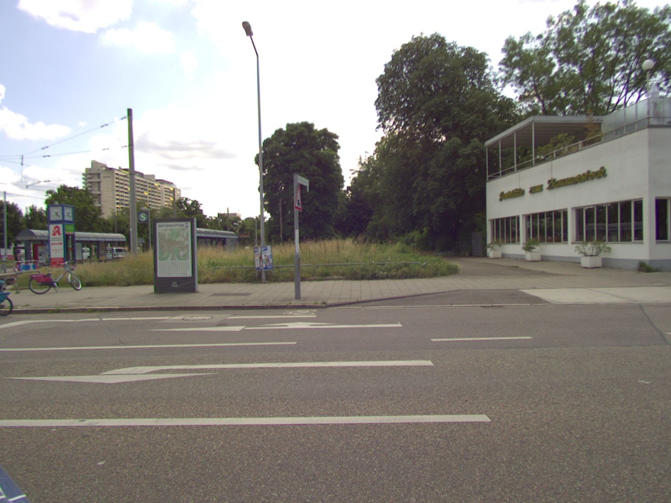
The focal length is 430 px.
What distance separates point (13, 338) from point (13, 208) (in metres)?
80.6

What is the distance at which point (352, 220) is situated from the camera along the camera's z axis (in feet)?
244

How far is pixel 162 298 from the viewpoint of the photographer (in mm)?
13026

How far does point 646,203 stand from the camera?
15.2m

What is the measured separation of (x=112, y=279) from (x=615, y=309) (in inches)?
652

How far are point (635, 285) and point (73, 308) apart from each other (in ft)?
53.2

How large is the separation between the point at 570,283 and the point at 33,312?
52.3 feet

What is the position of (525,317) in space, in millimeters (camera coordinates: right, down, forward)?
(3715, 1253, 8503)

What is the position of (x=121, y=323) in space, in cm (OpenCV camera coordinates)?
(-478, 155, 934)

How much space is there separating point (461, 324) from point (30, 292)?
14.4 meters

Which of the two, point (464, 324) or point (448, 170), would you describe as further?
point (448, 170)

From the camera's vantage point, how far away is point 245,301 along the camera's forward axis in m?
11.9

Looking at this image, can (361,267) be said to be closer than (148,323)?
No

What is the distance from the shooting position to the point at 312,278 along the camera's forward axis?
634 inches

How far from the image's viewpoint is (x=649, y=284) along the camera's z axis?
512 inches

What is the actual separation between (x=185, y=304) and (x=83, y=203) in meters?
79.6

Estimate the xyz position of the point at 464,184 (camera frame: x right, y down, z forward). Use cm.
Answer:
(894, -454, 2999)

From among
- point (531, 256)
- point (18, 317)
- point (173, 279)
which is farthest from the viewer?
point (531, 256)

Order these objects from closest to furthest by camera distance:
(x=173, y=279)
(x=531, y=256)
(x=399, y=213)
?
(x=173, y=279)
(x=531, y=256)
(x=399, y=213)

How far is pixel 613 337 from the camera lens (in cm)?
629

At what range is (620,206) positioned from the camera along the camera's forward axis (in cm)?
1669

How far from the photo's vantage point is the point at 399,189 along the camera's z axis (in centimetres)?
3879

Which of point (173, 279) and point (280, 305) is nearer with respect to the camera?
point (280, 305)
